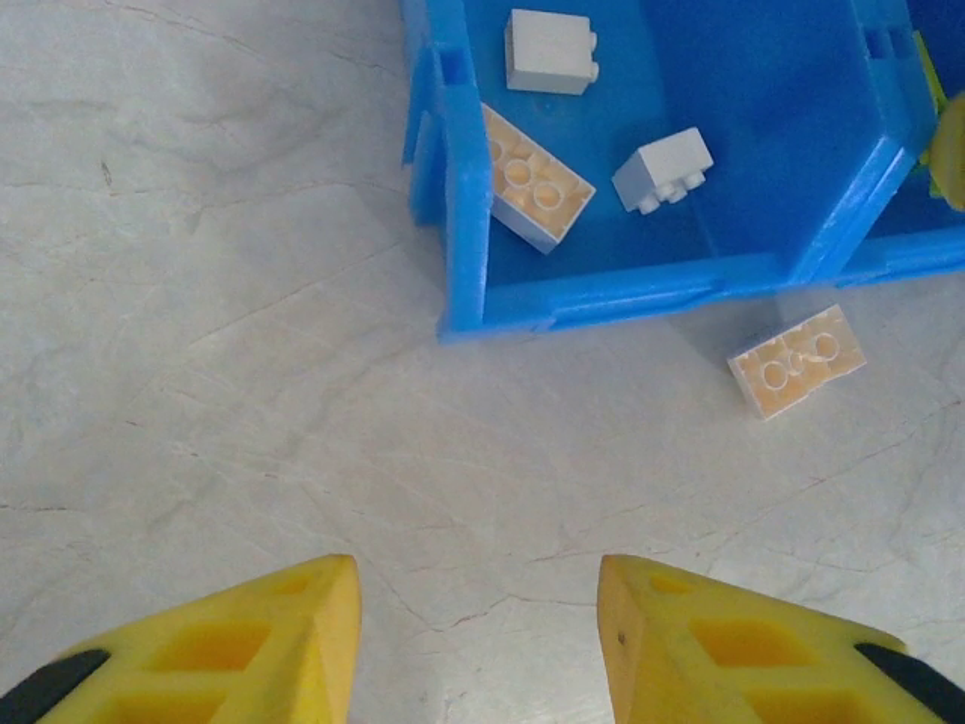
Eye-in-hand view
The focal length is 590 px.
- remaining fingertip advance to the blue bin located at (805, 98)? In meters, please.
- 0.170m
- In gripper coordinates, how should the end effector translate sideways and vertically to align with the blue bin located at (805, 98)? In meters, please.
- 0.123m to the right and 0.065m up
